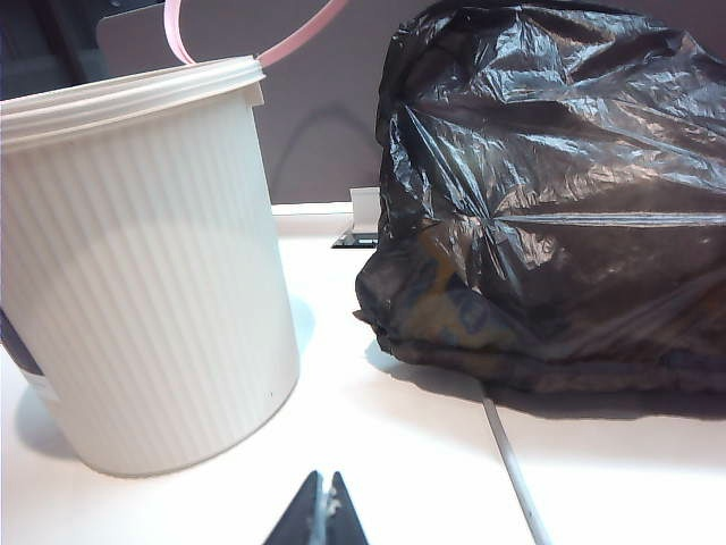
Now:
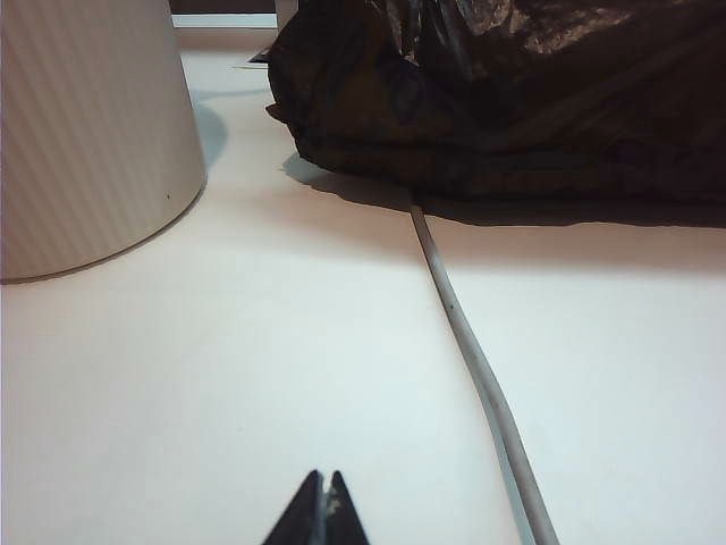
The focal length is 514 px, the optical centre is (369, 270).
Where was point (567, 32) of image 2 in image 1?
[608, 266]
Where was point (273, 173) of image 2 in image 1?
[357, 360]
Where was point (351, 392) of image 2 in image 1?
out of view
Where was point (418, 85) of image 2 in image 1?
[482, 307]
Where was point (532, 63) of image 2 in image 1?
[579, 290]
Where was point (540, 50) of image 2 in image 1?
[585, 280]
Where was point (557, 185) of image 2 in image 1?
[618, 386]
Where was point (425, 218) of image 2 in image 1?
[497, 410]
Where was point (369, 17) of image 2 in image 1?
[438, 254]
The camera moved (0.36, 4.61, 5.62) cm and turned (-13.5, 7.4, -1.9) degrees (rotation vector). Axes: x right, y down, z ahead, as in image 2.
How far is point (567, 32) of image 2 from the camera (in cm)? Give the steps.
In image 1: (608, 266)
Lens distortion: small
Without the rotation = (608, 266) rotated by (13.5, -7.4, 1.9) degrees = (539, 152)
Parallax in y = 152 - 32 = 120 px
Pixels from centre = 152 - 270 = -118 px
Depth = (focal length * move down - pixels from centre * move ahead) / parallax = (514 * 4.61 - (-118) * 5.62) / 120 = (2369.54 - (-663.16)) / 120 = 3032.7 / 120 = 25.3 cm
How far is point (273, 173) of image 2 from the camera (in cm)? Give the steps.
In image 1: (357, 360)
Lens distortion: small
Without the rotation = (357, 360) rotated by (13.5, -7.4, 1.9) degrees = (289, 237)
Parallax in y = 237 - 173 = 64 px
Pixels from centre = 237 - 270 = -33 px
Depth = (focal length * move down - pixels from centre * move ahead) / parallax = (514 * 4.61 - (-33) * 5.62) / 64 = (2369.54 - (-185.46)) / 64 = 2555 / 64 = 39.9 cm
